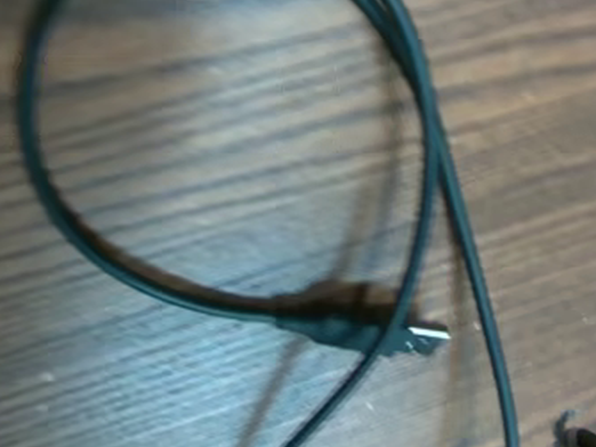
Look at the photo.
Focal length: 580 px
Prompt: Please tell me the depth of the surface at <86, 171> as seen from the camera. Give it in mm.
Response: 136 mm

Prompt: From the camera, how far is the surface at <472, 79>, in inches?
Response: 6.1 in

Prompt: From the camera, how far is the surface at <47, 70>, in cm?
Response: 12.6 cm

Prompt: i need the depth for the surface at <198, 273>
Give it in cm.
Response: 15.3 cm

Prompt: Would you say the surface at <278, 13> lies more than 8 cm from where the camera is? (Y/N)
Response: Y

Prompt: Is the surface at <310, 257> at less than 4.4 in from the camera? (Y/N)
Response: N

